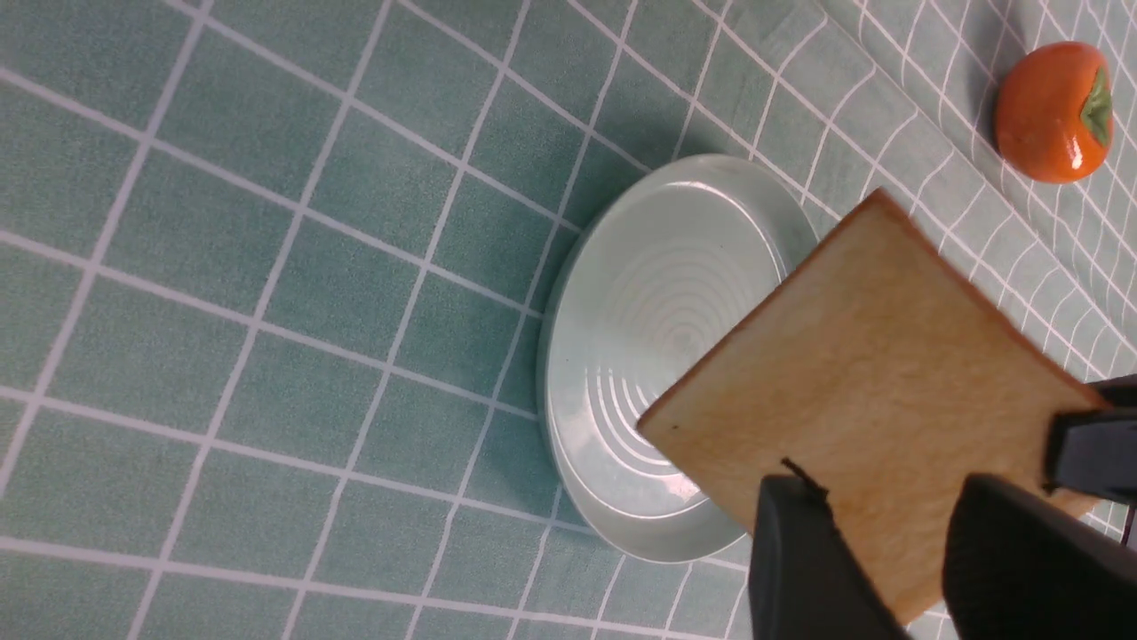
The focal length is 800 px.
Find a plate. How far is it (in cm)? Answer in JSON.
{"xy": [700, 238], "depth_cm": 35.9}
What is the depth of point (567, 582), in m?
0.356
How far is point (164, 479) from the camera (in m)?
0.237
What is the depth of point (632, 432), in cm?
34.3
